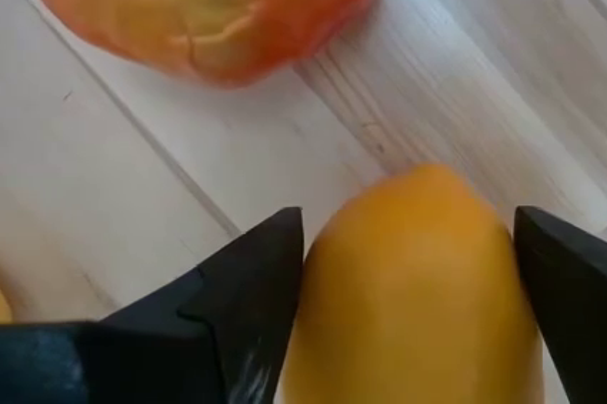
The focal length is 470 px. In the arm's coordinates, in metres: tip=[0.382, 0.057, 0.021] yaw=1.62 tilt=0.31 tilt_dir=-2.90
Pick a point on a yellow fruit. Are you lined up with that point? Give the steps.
Yellow fruit: at (414, 330)
Going straight down, the gripper lands at: (412, 233)
Gap right in the picture ~ -0.001 m
Gap up in the picture ~ -0.013 m
Picture right, in the arm's axes = (cos(yaw), sin(yaw)) = (cos(1.62), sin(1.62)) = (-0.049, 0.999)
Picture up, in the arm's axes = (-sin(yaw), cos(yaw)) = (-0.999, -0.049)
Move = gap right * picture right + gap up * picture up = -0.001 * (-0.049, 0.999) + (-0.013) * (-0.999, -0.049) = (0.013, 0.000) m
Goal = tip + move = (0.382, 0.057) + (0.013, 0.000) = (0.395, 0.057) m
Length of the move = sqrt(0.013**2 + 0.000**2) = 0.013 m
Lined up (within 0.02 m)? 0.013 < 0.02, so yes
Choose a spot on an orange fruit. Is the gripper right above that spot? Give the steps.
Orange fruit: at (214, 24)
Going straight down, the gripper lands at: (412, 233)
Gap right in the picture ~ -0.037 m
Gap up in the picture ~ 0.043 m
Picture right, in the arm's axes = (cos(yaw), sin(yaw)) = (cos(1.62), sin(1.62)) = (-0.049, 0.999)
Picture up, in the arm's axes = (-sin(yaw), cos(yaw)) = (-0.999, -0.049)
Move = gap right * picture right + gap up * picture up = -0.037 * (-0.049, 0.999) + 0.043 * (-0.999, -0.049) = (-0.041, -0.039) m
Goal = tip + move = (0.382, 0.057) + (-0.041, -0.039) = (0.341, 0.018) m
Length of the move = sqrt((-0.041)**2 + (-0.039)**2) = 0.057 m
Lined up (within 0.02 m)? 0.057 >= 0.02, so no
